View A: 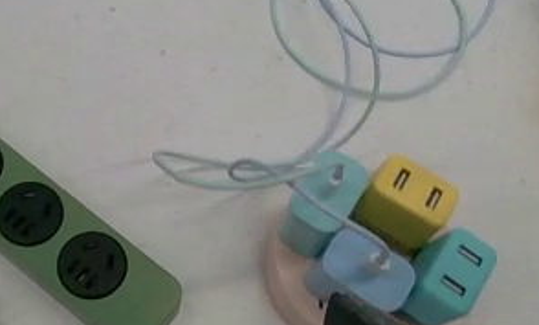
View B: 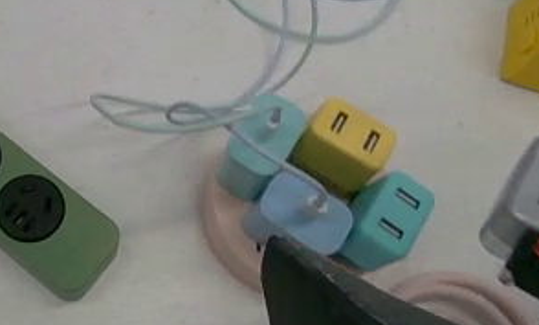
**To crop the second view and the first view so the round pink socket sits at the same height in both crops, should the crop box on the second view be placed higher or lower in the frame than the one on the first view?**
higher

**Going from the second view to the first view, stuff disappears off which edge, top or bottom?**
bottom

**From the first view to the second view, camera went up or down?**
down

